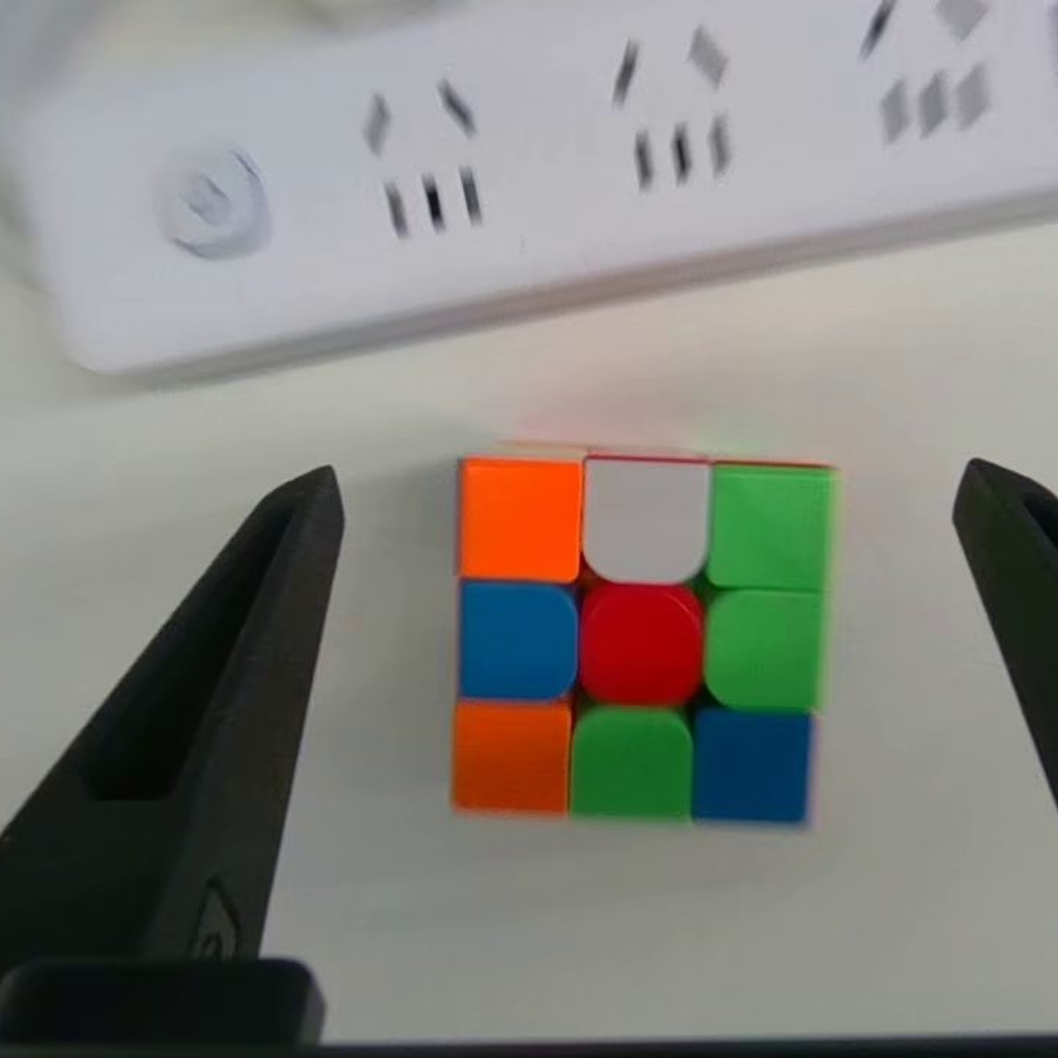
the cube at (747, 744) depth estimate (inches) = 5.8
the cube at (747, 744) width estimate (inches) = 0.7
